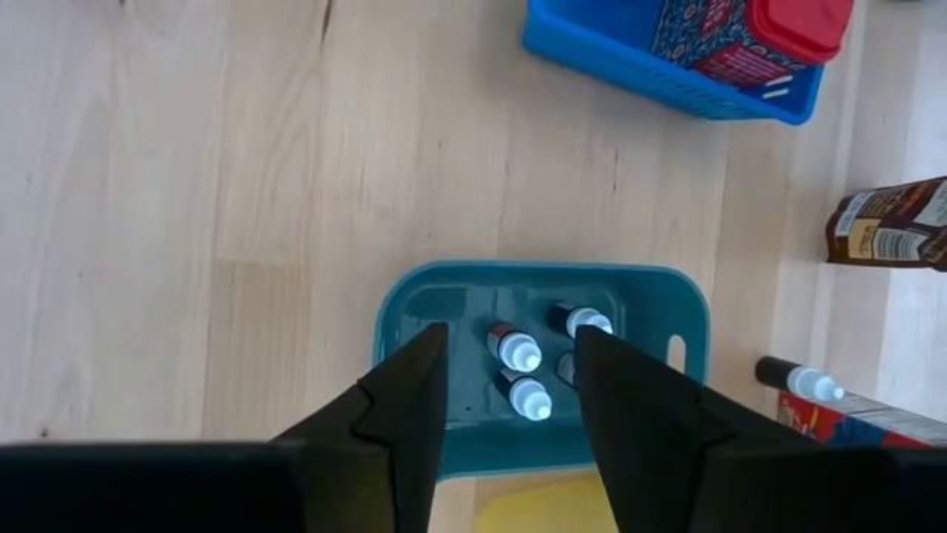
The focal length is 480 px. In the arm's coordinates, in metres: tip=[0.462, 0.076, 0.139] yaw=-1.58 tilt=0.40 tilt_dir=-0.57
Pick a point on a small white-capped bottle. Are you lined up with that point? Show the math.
Small white-capped bottle: at (573, 313)
Spot straight below the gripper: (432, 293)
Offset right in the image ≈ 0.066 m
Offset up in the image ≈ -0.008 m
Image right, in the arm's axes = (cos(yaw), sin(yaw)) = (cos(-1.58), sin(-1.58)) = (-0.009, -1.000)
Image up, in the arm's axes = (-sin(yaw), cos(yaw)) = (1.000, -0.009)
Move = offset right × image right + offset up × image up = 0.066 × (-0.009, -1.000) + (-0.008) × (1.000, -0.009) = (-0.009, -0.066) m
Target = tip + move = (0.462, 0.076) + (-0.009, -0.066) = (0.453, 0.010) m
Length of the move = √((-0.009)² + (-0.066)²) = 0.067 m
Lined up (within 0.02 m)? 0.067 ≥ 0.02, so no
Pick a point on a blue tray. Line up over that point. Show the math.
Blue tray: at (462, 293)
Spot straight below the gripper: (432, 293)
Offset right in the image ≈ 0.016 m
Offset up in the image ≈ -0.001 m
Image right, in the arm's axes = (cos(yaw), sin(yaw)) = (cos(-1.58), sin(-1.58)) = (-0.009, -1.000)
Image up, in the arm's axes = (-sin(yaw), cos(yaw)) = (1.000, -0.009)
Move = offset right × image right + offset up × image up = 0.016 × (-0.009, -1.000) + (-0.001) × (1.000, -0.009) = (-0.001, -0.016) m
Target = tip + move = (0.462, 0.076) + (-0.001, -0.016) = (0.461, 0.060) m
Length of the move = √((-0.001)² + (-0.016)²) = 0.016 m
Lined up to begin with (within 0.02 m)? 0.016 < 0.02, so yes
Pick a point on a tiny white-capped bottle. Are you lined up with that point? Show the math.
Tiny white-capped bottle: at (514, 348)
Spot straight below the gripper: (432, 293)
Offset right in the image ≈ 0.033 m
Offset up in the image ≈ -0.024 m
Image right, in the arm's axes = (cos(yaw), sin(yaw)) = (cos(-1.58), sin(-1.58)) = (-0.009, -1.000)
Image up, in the arm's axes = (-sin(yaw), cos(yaw)) = (1.000, -0.009)
Move = offset right × image right + offset up × image up = 0.033 × (-0.009, -1.000) + (-0.024) × (1.000, -0.009) = (-0.024, -0.033) m
Target = tip + move = (0.462, 0.076) + (-0.024, -0.033) = (0.438, 0.043) m
Length of the move = √((-0.024)² + (-0.033)²) = 0.041 m
Lined up (within 0.02 m)? 0.041 ≥ 0.02, so no
